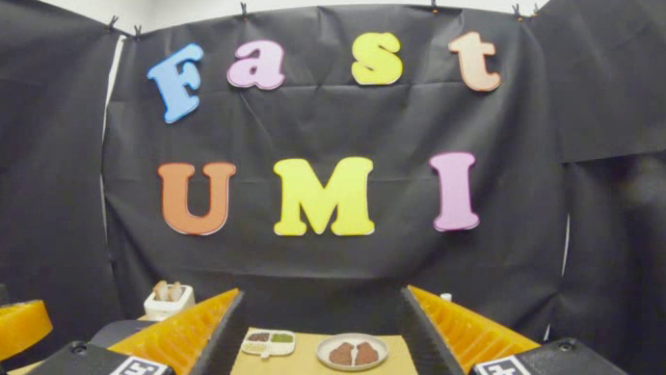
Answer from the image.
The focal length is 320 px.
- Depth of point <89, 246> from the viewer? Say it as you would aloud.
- ninety centimetres
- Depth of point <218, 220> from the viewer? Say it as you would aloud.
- one hundred seven centimetres
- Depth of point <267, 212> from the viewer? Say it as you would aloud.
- one hundred seven centimetres
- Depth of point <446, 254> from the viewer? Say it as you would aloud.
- one hundred one centimetres
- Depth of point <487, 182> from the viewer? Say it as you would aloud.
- one hundred two centimetres
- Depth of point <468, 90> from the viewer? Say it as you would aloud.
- one hundred six centimetres
